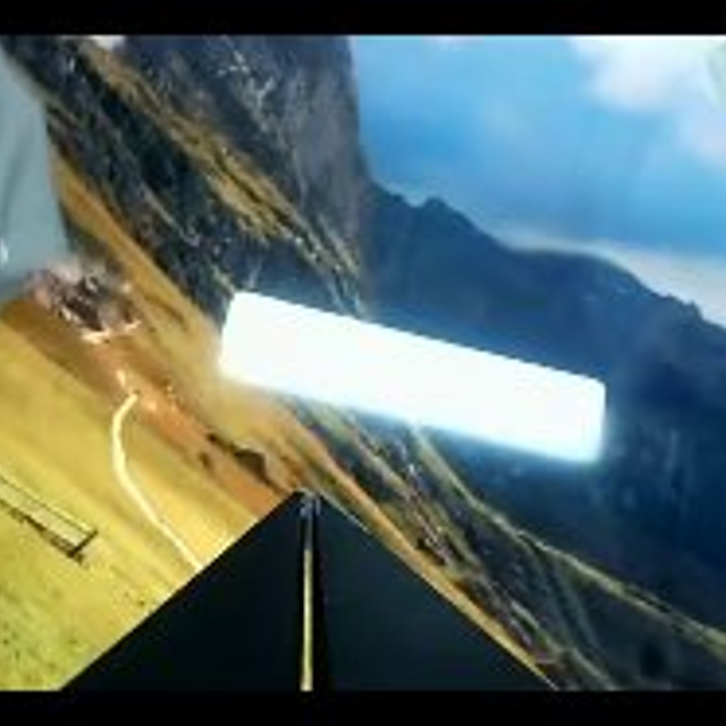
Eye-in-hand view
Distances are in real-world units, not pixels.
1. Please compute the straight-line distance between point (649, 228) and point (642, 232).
5 mm
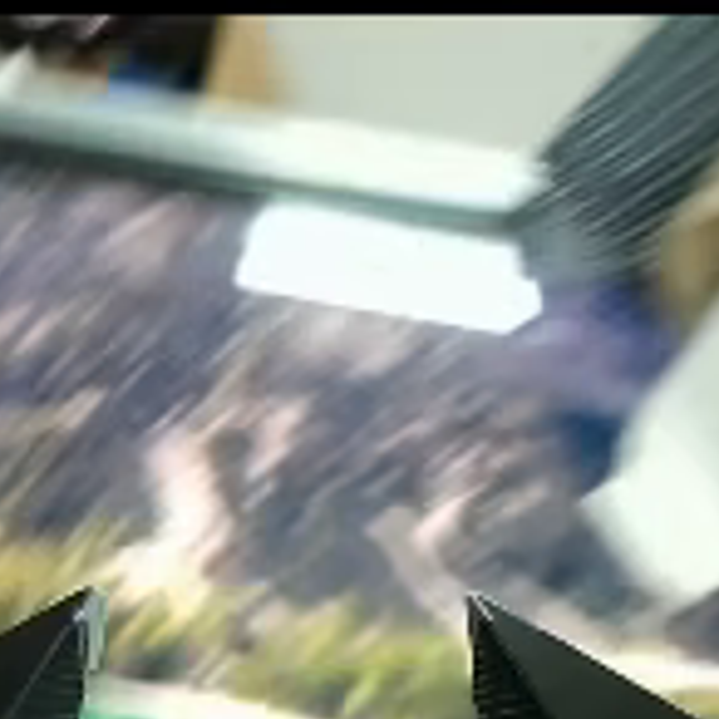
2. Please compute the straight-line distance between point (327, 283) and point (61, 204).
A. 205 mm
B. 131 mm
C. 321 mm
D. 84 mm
A
